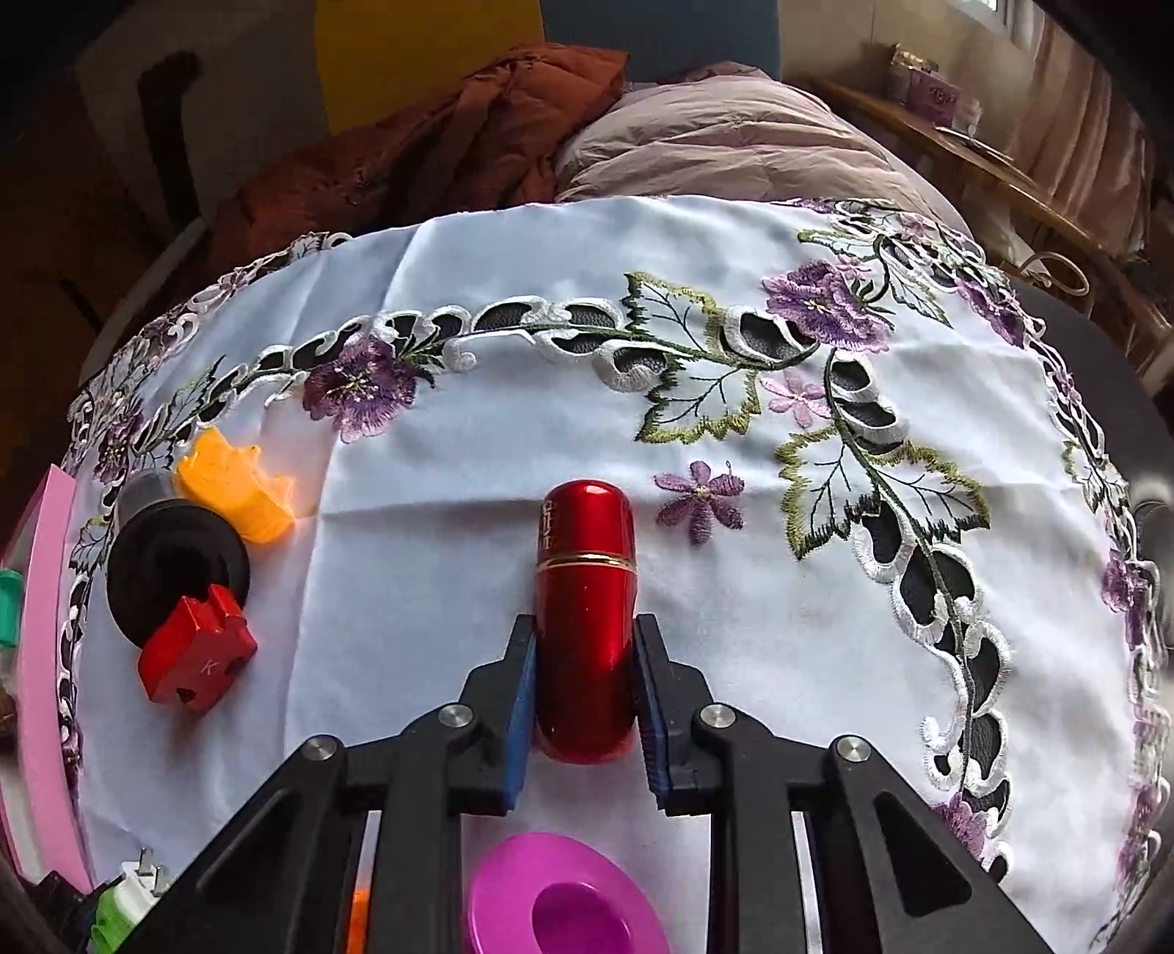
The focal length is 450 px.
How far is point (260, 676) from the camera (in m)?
0.117
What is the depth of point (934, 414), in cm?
14.2
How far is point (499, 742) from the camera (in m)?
0.072
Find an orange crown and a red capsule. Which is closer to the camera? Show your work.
Orange crown: at (235, 483), depth ≈ 12.4 cm
Red capsule: at (585, 609), depth ≈ 10.4 cm
Compare the depths: 10.4 < 12.4
Closer to the camera: red capsule
